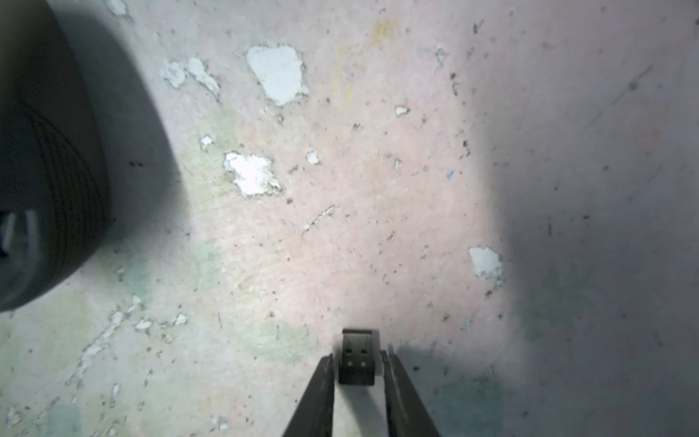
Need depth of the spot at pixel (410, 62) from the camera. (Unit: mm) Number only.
87
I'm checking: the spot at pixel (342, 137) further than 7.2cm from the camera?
Yes.
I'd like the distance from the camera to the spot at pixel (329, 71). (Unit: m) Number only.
0.089
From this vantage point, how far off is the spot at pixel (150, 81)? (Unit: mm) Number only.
92
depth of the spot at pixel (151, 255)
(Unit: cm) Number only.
9.9
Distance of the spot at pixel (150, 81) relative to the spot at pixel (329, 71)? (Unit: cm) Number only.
6.7
